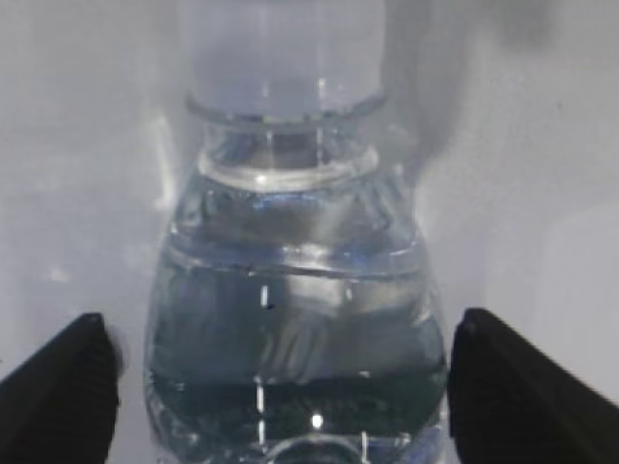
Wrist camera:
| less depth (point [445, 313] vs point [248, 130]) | Point [248, 130] |
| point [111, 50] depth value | 127mm |
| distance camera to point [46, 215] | 145mm |
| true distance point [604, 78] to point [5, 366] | 158mm |
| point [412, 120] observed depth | 138mm |
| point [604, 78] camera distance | 136mm |
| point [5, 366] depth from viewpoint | 166mm |
